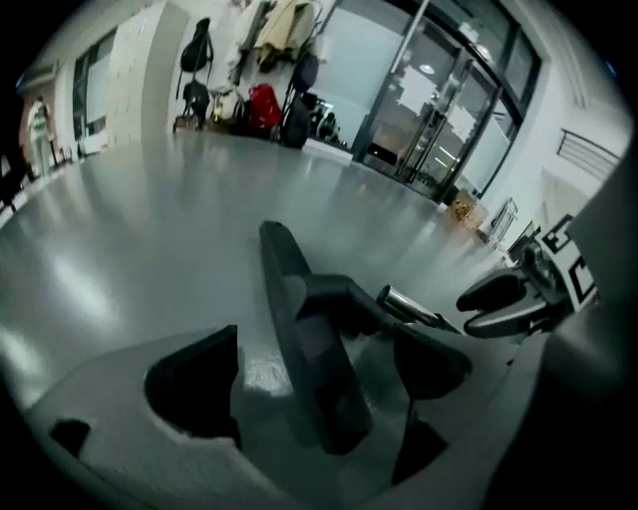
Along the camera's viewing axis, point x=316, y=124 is 159 centimetres out.
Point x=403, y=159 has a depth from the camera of 183 centimetres.
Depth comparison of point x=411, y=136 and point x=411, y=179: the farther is point x=411, y=179.
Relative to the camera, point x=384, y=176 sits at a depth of 181 centimetres.
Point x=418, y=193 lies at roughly 204 centimetres from the camera.
